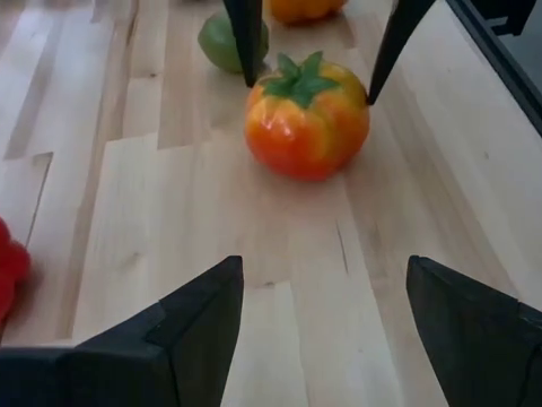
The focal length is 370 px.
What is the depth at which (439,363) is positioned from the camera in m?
0.084

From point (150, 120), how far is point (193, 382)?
0.902ft

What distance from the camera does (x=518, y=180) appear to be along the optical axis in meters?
0.226

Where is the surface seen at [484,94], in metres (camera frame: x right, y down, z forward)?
(0.164, -0.084, 0.270)

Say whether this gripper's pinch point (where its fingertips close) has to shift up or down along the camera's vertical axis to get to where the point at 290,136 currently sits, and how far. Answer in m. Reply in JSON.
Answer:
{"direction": "up", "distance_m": 0.059}

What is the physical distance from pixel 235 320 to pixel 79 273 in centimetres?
18.5

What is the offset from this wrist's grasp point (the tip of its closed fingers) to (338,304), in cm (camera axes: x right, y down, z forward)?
(2.1, 3.7, 9.5)

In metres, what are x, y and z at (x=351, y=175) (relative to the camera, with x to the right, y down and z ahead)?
(0.056, -0.019, 0.249)

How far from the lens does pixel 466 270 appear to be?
0.201 meters

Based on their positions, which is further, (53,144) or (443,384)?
(53,144)

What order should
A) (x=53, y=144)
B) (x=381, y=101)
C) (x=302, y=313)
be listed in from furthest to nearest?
(x=53, y=144)
(x=381, y=101)
(x=302, y=313)

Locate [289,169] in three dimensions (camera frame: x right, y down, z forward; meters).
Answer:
(0.012, -0.021, 0.226)

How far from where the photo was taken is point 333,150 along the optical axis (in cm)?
21.4

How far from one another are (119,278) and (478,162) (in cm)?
24.7

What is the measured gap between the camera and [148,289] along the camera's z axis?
22.7cm

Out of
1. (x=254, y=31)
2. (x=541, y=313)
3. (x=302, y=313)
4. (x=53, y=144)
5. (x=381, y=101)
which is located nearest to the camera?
(x=541, y=313)

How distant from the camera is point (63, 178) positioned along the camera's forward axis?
0.949ft

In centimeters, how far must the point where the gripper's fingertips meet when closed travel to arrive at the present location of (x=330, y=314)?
10.3

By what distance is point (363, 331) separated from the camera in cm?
19.3

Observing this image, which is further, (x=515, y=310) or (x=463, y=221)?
(x=463, y=221)

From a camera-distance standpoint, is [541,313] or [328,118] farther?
[328,118]

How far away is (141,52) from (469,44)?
30.3cm

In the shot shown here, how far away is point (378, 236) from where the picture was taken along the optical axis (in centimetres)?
22.2

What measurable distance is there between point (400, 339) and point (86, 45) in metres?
0.399

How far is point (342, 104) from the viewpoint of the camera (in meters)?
0.208

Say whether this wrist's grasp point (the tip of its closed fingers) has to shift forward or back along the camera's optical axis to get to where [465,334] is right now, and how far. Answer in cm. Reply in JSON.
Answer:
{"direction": "back", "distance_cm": 3.6}

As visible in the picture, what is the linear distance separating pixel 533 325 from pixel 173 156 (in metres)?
0.259
